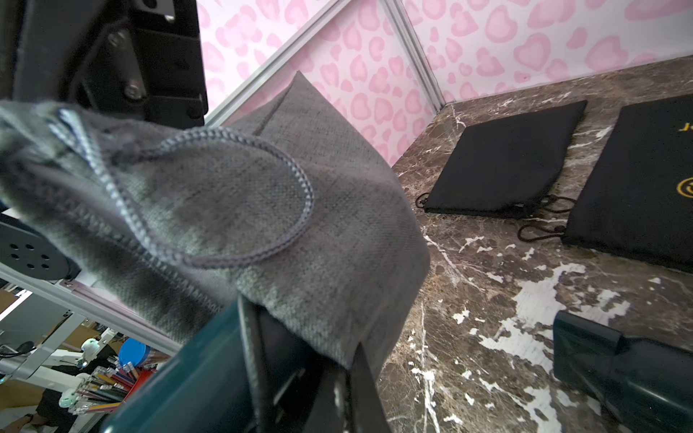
The distance between the camera and pixel <379, 411> comes out to 6.2 cm.
The distance between the camera and pixel <432, 29> comes out to 66.5 cm.
Seen from the camera, pixel <507, 312> lies at a depth of 29.8 cm.
